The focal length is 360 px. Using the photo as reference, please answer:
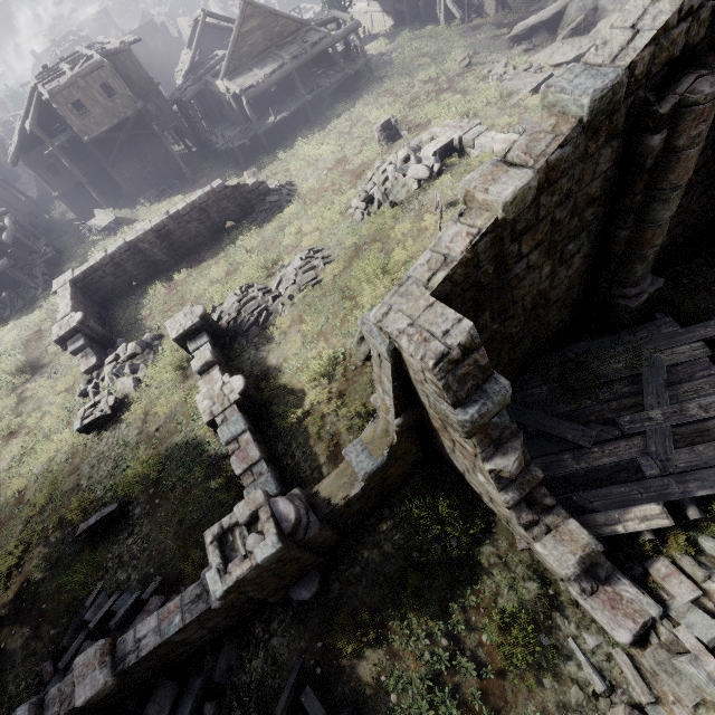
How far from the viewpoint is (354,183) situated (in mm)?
19359

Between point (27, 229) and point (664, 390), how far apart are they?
127 feet

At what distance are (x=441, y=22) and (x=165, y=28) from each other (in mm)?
47782

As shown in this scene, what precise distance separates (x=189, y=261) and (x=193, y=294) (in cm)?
437

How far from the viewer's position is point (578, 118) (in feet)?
14.6

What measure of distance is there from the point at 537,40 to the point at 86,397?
34258mm

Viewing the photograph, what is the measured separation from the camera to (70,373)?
1747 cm

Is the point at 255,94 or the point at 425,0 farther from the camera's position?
the point at 425,0

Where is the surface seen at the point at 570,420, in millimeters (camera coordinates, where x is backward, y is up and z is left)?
(-7465, -1318, -4444)

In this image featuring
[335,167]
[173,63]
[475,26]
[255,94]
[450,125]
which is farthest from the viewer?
[173,63]

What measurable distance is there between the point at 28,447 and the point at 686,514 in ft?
70.0

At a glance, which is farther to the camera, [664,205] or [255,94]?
[255,94]

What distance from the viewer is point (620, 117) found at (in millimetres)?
4836

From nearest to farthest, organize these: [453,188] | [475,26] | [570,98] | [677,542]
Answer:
[570,98]
[677,542]
[453,188]
[475,26]

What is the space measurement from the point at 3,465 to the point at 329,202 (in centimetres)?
1887

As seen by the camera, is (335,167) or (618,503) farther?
(335,167)

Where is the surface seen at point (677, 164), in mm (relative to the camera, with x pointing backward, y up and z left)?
(-5406, 2914, -4840)

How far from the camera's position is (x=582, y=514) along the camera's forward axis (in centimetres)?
648

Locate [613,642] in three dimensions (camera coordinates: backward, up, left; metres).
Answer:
(-5.63, -4.49, -4.04)

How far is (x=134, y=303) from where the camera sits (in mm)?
20250

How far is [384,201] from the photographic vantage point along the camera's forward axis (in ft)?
51.7

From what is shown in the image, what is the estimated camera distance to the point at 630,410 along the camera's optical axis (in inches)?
278

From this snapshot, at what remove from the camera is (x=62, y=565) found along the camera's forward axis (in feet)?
34.7
